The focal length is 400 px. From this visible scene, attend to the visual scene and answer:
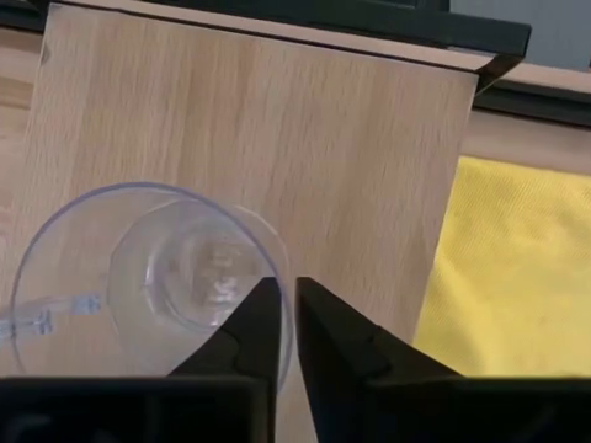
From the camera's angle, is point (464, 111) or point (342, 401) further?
point (464, 111)

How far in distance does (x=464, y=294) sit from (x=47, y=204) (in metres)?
0.28

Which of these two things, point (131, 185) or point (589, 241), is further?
point (589, 241)

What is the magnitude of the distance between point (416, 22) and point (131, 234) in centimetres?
14.3

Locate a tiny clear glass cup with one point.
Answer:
(153,286)

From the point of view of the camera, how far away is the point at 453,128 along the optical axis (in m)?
0.18

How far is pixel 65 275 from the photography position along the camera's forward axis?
0.596 ft

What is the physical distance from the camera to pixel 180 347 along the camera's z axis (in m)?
0.18

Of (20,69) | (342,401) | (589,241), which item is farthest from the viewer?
(20,69)

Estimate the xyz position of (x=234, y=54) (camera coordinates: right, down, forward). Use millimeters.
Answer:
(-29, -79, 187)

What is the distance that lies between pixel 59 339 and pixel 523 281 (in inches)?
12.17

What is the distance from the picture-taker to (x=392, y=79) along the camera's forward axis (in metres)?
0.18

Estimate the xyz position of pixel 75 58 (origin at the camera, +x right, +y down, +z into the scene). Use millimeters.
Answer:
(-109, -81, 189)

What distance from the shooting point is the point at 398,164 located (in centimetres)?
18.4

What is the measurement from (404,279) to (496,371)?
0.617ft

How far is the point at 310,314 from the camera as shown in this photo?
0.294 feet

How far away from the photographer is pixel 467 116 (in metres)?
0.18

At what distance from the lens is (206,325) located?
0.592 ft
